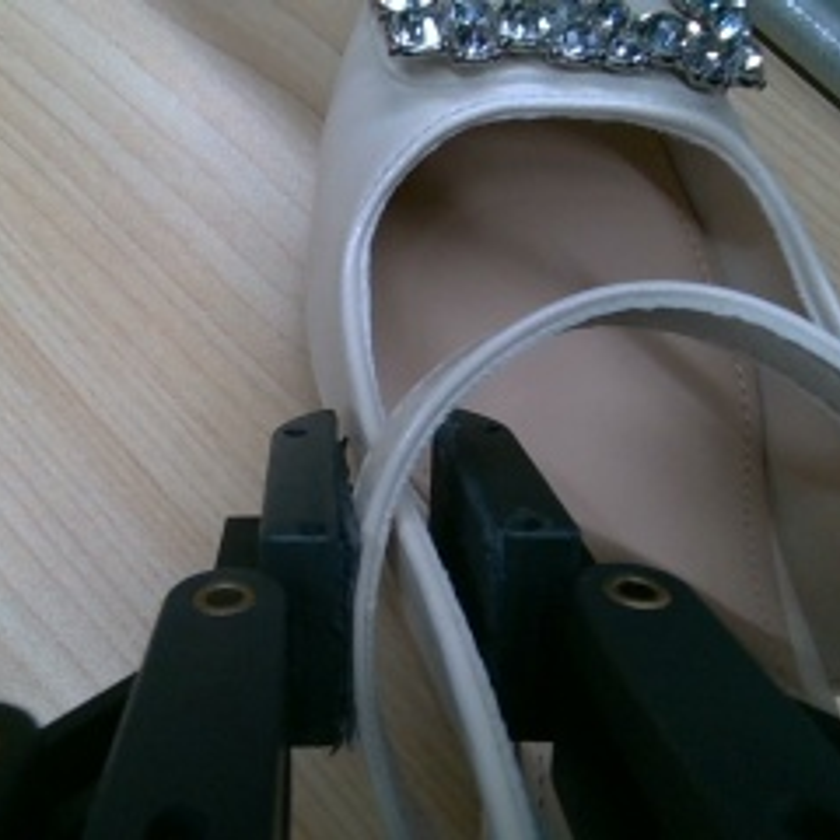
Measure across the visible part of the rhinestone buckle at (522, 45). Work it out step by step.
Actual size ≈ 4.3 cm
Endpoints: (390, 45), (757, 45)
Size in the image = 757 - 390 = 367 px
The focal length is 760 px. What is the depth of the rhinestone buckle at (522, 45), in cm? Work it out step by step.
Distance from the camera = focal length · actual size / size in the image = 760 · 4.3 / 367 = 8.9 cm
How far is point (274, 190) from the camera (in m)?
0.14
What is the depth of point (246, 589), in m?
0.07
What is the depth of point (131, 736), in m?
0.06
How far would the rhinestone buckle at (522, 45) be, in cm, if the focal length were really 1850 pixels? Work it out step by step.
Distance from the camera = focal length · actual size / size in the image = 1850 · 4.3 / 367 = 21.7 cm
